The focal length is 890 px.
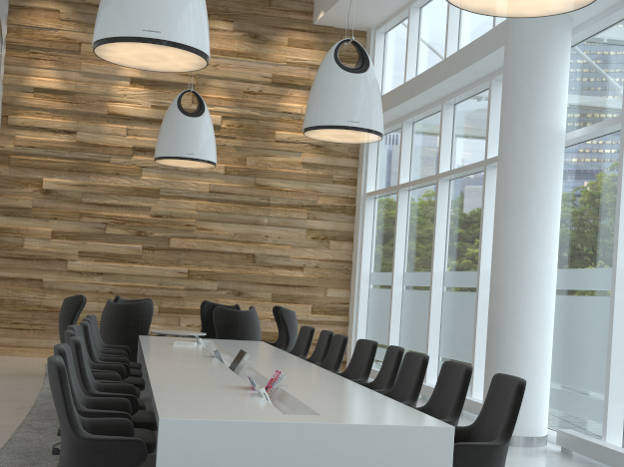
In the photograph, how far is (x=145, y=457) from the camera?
4.30 meters

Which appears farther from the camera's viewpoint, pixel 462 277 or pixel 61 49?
pixel 61 49

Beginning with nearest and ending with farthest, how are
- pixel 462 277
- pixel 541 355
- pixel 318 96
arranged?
pixel 541 355 → pixel 318 96 → pixel 462 277

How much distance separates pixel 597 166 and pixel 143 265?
28.7 ft

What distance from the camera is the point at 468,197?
12060 millimetres

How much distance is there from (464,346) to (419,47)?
5205 millimetres

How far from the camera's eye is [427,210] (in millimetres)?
13459

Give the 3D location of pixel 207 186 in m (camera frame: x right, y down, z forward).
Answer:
(-1.82, -0.82, 15.57)

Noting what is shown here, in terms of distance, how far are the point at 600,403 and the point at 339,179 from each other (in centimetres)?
837

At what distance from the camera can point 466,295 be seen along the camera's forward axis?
1183 cm

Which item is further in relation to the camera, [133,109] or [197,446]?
[133,109]

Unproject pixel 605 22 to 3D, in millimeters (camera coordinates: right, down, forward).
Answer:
(2885, -2069, 8770)

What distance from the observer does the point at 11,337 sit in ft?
48.8

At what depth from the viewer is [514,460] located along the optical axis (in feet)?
25.4

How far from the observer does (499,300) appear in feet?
28.7

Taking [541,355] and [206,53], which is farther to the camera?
[541,355]

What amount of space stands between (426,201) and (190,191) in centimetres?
436

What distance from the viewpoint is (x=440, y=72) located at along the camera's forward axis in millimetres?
11959

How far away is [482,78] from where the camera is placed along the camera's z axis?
1154 centimetres

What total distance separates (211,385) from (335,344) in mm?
3394

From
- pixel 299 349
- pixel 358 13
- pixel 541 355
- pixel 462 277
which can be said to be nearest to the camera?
pixel 541 355

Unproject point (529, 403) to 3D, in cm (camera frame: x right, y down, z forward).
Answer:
(213, 167, 854)

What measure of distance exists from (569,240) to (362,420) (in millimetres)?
5428
